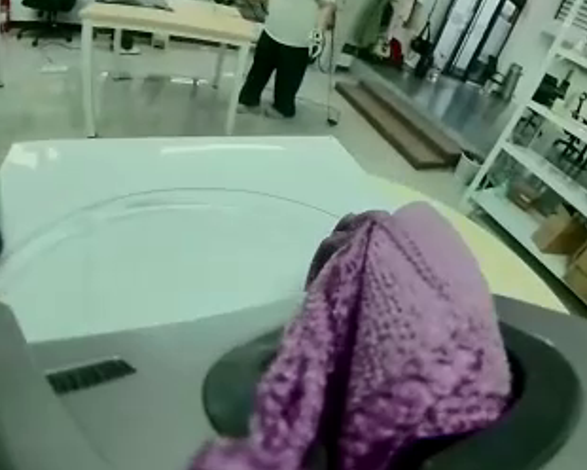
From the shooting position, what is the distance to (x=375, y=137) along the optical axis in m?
2.590

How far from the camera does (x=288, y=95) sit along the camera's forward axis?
233.8 centimetres

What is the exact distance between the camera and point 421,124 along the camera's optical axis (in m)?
2.567

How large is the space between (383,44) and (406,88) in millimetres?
900

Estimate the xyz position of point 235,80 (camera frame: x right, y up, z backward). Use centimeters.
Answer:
(-41.6, 93.0, -168.8)

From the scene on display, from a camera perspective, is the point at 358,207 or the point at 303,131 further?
the point at 303,131

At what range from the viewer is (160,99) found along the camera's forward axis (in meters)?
2.215

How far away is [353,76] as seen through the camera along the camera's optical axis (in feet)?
12.181

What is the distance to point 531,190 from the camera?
1.800 meters

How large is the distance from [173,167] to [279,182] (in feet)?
0.276

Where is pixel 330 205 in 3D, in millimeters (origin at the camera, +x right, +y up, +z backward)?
(29, 23, -235)

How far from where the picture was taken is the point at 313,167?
263 mm

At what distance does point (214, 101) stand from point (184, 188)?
250.1 cm

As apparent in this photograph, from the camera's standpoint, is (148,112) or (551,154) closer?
(148,112)

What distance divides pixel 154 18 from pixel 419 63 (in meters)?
4.275

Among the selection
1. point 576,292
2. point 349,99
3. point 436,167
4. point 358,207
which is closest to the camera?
point 358,207

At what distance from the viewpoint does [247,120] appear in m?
2.309
